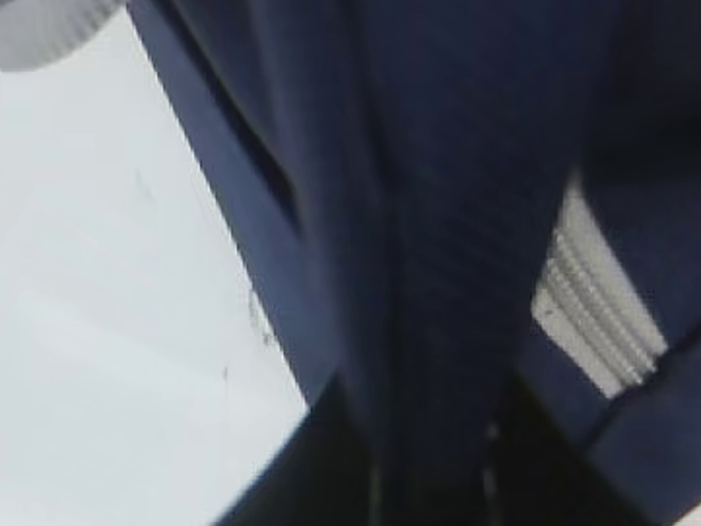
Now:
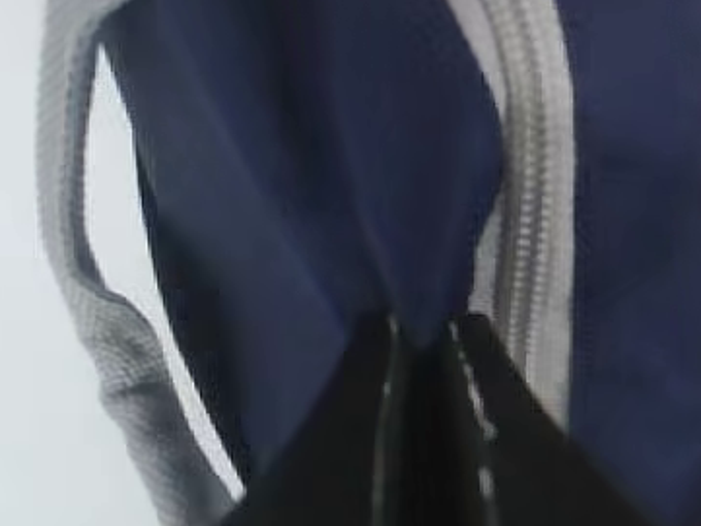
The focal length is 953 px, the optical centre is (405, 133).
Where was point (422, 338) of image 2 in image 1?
on the gripper
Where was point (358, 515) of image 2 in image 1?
on the gripper
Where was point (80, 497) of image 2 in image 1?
[20, 260]
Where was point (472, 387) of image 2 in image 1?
on the gripper
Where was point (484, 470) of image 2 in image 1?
on the gripper
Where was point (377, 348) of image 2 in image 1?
on the gripper
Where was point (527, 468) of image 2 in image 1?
on the gripper
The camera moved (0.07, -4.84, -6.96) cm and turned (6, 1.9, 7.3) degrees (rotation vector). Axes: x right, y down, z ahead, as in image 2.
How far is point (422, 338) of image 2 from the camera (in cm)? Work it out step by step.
Same point in image 1: it moves with the camera, so can't triangulate
Depth by eye: about 11.1 cm
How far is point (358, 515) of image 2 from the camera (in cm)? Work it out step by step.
Same point in image 1: it moves with the camera, so can't triangulate
Depth by eye: about 7.5 cm
